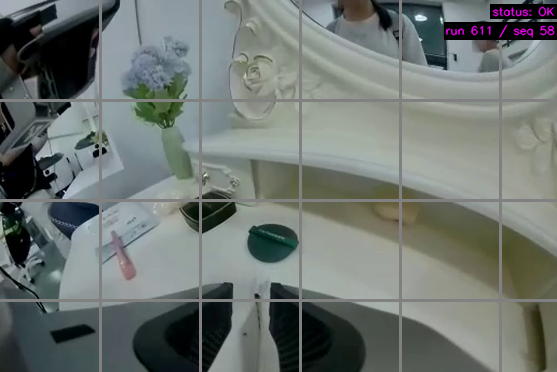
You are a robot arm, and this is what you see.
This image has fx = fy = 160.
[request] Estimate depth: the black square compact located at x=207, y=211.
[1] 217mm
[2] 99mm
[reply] 1
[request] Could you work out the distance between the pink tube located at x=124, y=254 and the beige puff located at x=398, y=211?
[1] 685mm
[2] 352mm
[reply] 2
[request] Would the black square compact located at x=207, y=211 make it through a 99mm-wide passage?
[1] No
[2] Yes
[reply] 2
